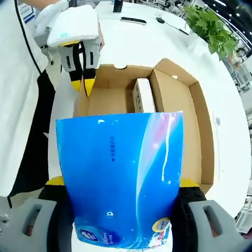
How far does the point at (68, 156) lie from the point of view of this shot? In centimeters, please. The point at (68, 156) sits about 6.6 centimeters away.
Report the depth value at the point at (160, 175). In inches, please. It's roughly 2.5 inches from the lens.
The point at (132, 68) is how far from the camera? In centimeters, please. 21.4 centimeters from the camera.
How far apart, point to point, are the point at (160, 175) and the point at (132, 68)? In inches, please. roughly 8.5 inches
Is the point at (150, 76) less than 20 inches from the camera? Yes
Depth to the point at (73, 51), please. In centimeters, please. I'd say 14.8 centimeters.
